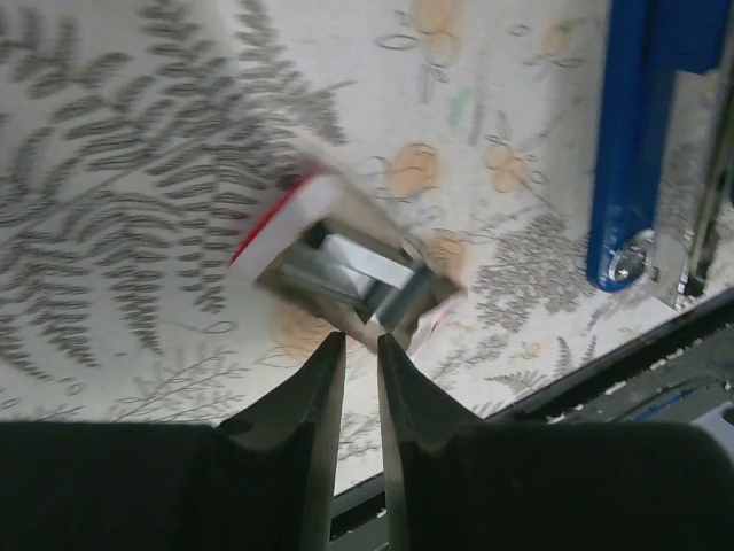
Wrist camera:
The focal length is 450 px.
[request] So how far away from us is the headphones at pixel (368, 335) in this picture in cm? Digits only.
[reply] headphones not found
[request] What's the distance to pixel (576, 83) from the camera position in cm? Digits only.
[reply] 14.3
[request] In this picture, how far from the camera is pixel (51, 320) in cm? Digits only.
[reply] 12.0
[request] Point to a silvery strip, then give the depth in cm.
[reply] (361, 272), 14.2cm
